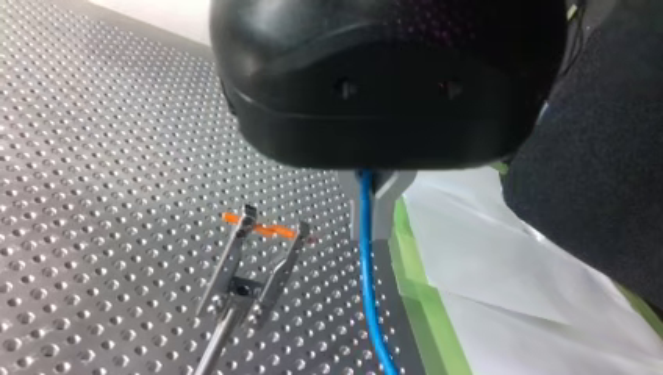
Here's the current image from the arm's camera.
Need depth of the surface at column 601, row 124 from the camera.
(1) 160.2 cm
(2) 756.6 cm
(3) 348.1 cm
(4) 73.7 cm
(4)
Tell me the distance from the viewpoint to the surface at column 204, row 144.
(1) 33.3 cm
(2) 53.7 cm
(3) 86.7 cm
(2)
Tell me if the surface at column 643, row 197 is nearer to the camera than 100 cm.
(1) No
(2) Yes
(2)
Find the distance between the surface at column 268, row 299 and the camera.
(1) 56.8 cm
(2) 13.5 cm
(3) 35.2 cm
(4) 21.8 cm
(4)
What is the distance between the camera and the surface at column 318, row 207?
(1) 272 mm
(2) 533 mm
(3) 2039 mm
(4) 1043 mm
(2)
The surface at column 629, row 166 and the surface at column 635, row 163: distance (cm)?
0.9 cm.
